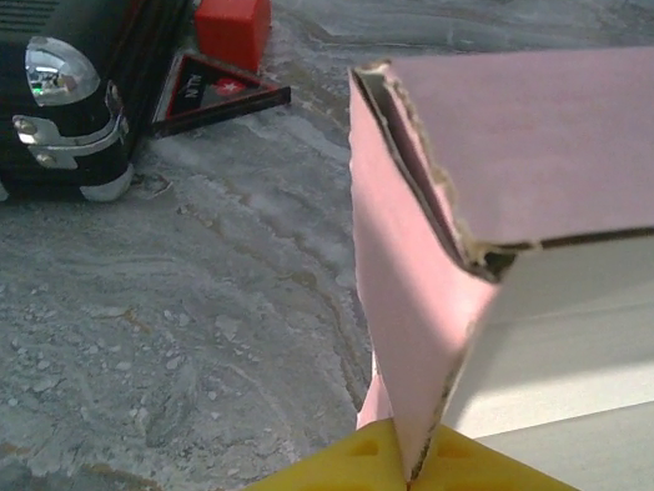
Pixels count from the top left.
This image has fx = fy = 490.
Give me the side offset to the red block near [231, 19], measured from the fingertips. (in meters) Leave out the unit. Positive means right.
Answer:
-0.089
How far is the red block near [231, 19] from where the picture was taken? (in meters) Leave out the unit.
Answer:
0.250
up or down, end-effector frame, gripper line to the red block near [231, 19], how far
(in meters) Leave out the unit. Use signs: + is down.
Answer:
-0.081
